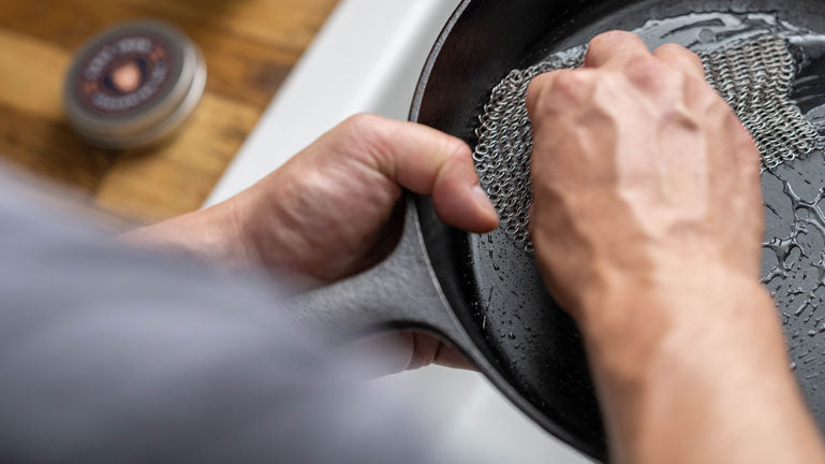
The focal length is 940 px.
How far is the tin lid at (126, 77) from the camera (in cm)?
74.9
